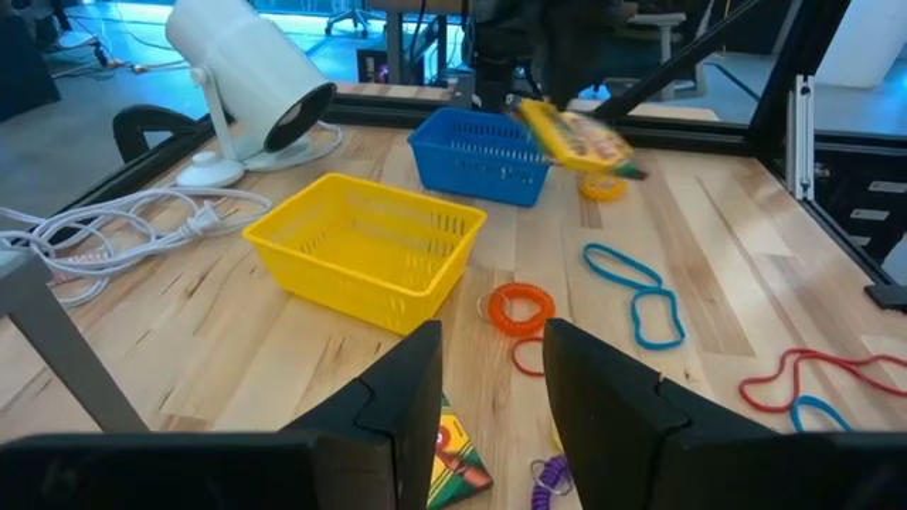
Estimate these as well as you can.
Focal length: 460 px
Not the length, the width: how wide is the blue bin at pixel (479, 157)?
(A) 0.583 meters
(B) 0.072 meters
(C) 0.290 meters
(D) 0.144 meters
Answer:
(D) 0.144 meters
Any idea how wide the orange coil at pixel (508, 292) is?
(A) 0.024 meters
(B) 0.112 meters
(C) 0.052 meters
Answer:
(C) 0.052 meters
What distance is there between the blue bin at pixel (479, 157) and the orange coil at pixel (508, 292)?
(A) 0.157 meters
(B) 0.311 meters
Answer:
(A) 0.157 meters
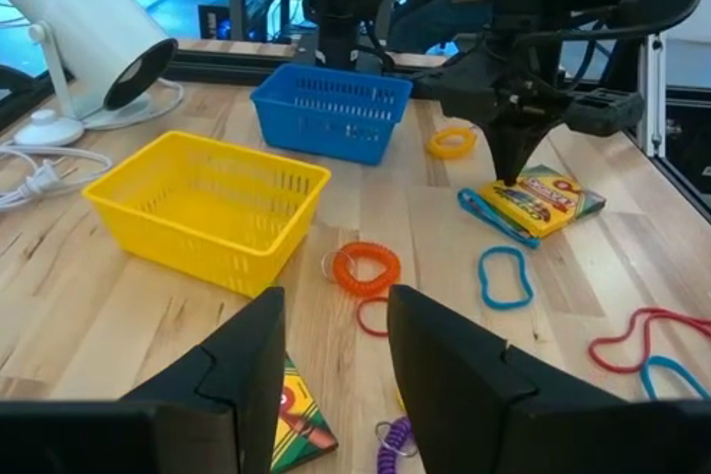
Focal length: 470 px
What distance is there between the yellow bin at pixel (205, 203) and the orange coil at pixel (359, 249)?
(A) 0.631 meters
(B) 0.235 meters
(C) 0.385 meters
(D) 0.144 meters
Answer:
(D) 0.144 meters
